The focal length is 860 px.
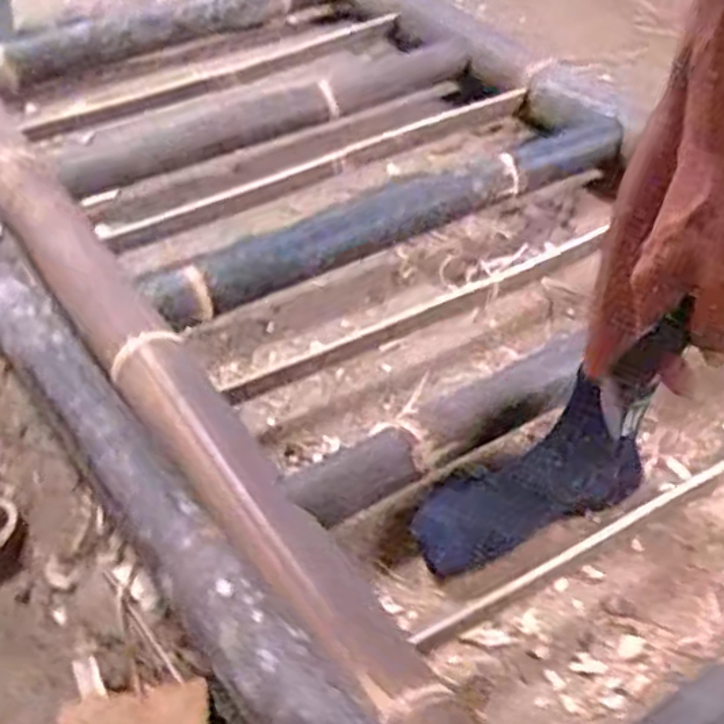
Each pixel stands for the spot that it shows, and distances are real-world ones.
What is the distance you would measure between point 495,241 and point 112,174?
0.54 metres

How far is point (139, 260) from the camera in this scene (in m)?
1.12

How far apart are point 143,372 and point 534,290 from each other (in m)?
0.45

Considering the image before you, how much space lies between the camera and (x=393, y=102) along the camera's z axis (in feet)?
4.50

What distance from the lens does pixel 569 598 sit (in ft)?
2.34

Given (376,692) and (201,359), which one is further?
(201,359)

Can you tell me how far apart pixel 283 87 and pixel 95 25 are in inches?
13.67

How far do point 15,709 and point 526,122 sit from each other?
103.1 cm

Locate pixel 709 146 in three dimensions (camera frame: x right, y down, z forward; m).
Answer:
(0.179, -0.109, 0.451)

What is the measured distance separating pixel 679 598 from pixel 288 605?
0.35 meters

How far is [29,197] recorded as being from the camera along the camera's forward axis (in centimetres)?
115.5

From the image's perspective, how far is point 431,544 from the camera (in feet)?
2.50

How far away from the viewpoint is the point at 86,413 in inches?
31.85

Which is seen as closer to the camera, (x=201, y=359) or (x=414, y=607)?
(x=414, y=607)

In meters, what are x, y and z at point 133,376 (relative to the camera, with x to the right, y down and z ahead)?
(-0.219, 0.018, 0.849)

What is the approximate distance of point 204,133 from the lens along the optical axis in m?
1.38

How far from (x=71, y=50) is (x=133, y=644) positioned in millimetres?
1135

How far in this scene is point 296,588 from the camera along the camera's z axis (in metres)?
0.66

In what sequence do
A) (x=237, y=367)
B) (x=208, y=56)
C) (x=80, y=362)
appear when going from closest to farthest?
1. (x=80, y=362)
2. (x=237, y=367)
3. (x=208, y=56)

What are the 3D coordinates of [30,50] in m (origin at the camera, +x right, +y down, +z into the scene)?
(-0.536, -0.496, 1.512)

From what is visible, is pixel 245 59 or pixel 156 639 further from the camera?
pixel 245 59

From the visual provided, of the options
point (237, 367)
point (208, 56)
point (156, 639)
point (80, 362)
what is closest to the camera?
point (156, 639)

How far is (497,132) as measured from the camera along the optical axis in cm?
137.7
